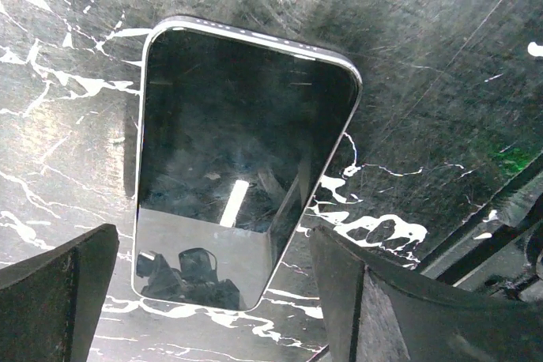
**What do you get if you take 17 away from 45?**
28

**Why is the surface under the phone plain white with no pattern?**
It isn't plain white; it's dark with white marble-like veins.

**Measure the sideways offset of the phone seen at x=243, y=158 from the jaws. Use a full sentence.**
The off-center distance of the phone seen at x=243, y=158 from the gripper centerline is 1.3 cm to the right.

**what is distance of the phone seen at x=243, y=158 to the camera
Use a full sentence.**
The depth of the phone seen at x=243, y=158 is 13.0 cm.

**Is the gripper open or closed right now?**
It's open.

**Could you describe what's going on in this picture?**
A phone with a dark, glossy screen lies on a black surface with white marble-like veins. Two dark gripper fingers reach in from the bottom of the view, and the screen shows reflections, including a bright white strip.

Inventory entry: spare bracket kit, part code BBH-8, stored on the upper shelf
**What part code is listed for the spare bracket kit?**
BBH-8

